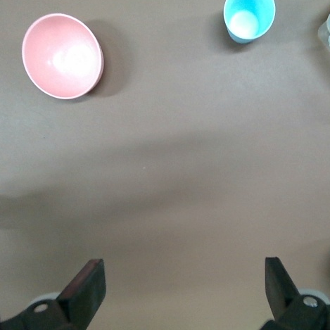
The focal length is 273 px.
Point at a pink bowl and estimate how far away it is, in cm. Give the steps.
Location: (62, 55)
Opposite edges: (30, 79), (92, 34)
Span in the image = sqrt((92 - 30)^2 + (79 - 34)^2) = 77 px
Physical span: about 13.4 cm
Depth = focal length * physical span / span in the image = 273 * 13.4 / 77 = 47.5 cm
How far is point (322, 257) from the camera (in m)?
0.571
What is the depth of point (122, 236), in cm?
57.7
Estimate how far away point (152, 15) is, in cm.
48.2
